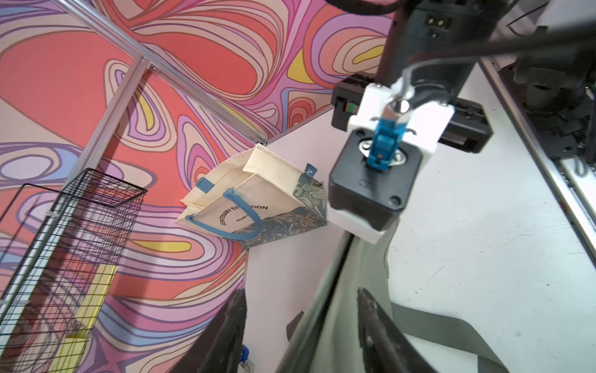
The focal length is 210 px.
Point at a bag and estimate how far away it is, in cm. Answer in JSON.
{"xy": [255, 202], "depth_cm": 48.4}
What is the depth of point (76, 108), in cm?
48.0
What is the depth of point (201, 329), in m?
0.567
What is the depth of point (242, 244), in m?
0.715
